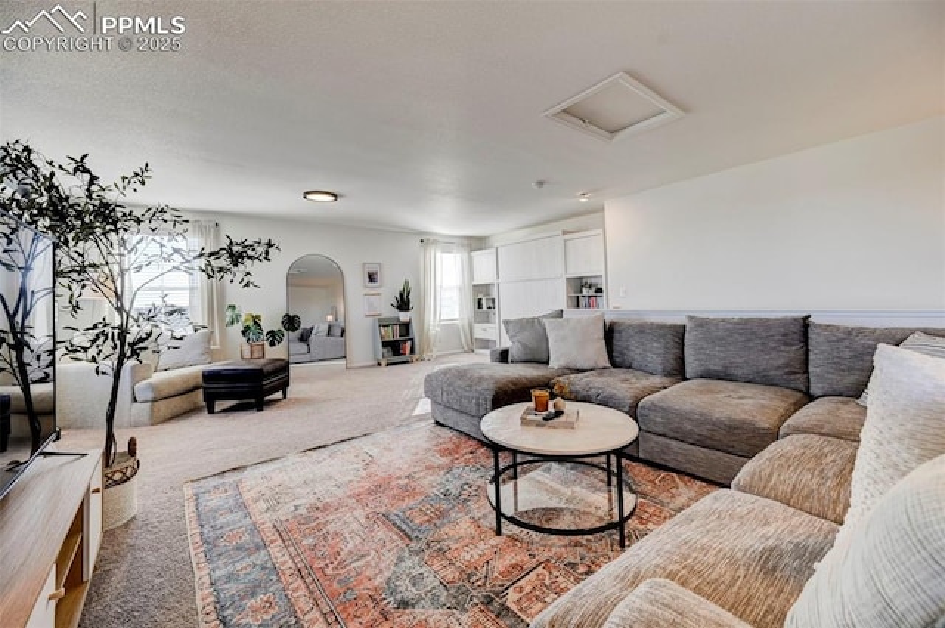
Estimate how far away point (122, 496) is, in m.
1.917
